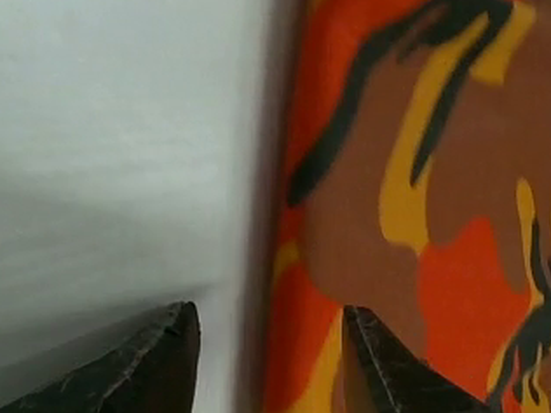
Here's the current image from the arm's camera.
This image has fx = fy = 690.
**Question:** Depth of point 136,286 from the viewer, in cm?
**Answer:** 13.6 centimeters from the camera.

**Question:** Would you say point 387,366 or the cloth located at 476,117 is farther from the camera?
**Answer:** My answer is the cloth located at 476,117.

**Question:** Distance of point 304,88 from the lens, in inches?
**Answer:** 6.0 inches from the camera.

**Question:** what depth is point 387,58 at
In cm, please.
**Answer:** The camera is 16.5 centimeters from point 387,58.

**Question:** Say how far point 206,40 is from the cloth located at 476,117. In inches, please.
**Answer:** The distance is about 4.2 inches.

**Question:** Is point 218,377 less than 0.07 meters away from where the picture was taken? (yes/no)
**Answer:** no

